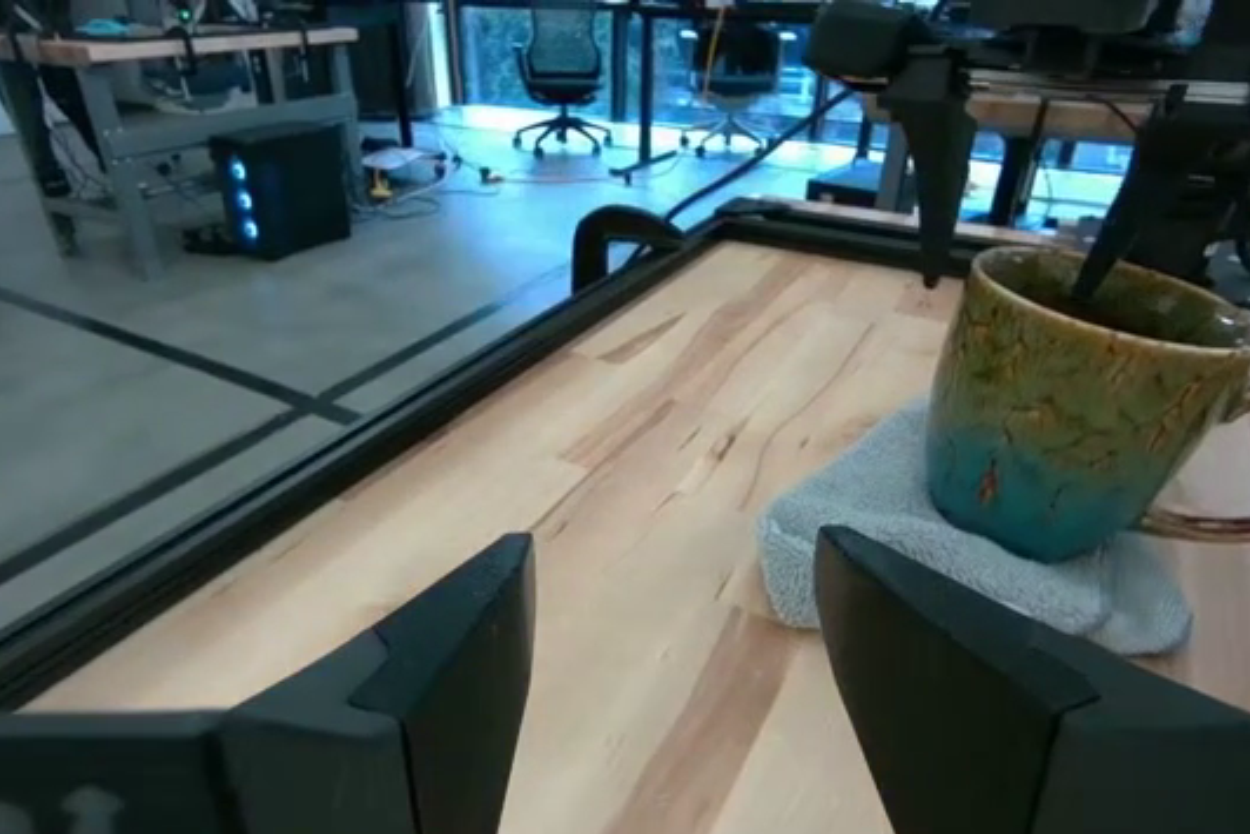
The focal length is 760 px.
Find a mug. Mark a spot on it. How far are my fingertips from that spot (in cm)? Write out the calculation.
Where the fingertips would meet: at (672, 563), depth ≈ 11.0 cm
Mug: at (1089, 386), depth ≈ 26.6 cm
Forward = object depth − fingertip depth = 26.6 − 11.0 = 15.6 cm
Right of the fingertips ≈ 16.1 cm
Down from the fingertips ≈ -3.4 cm
Total distance = √(forward² + right² + down²) = √(15.6² + 16.1² + (-3.4)²) = 22.7 cm
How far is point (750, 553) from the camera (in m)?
0.34
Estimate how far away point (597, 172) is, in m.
3.98
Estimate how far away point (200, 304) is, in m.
2.47
